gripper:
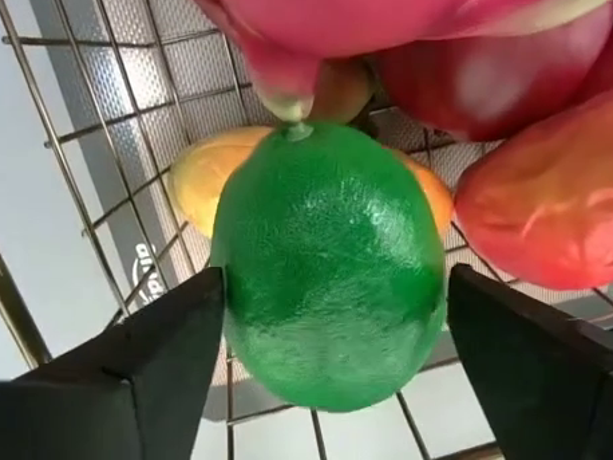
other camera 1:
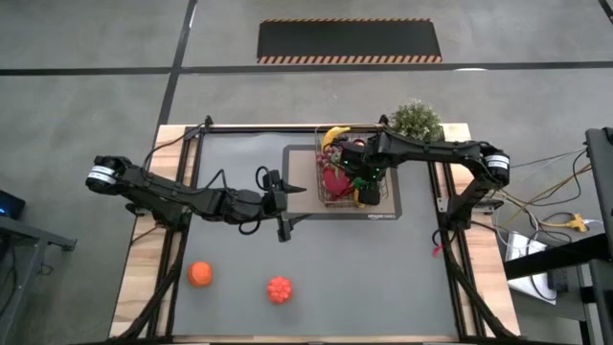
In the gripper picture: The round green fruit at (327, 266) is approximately 5.2cm in width.
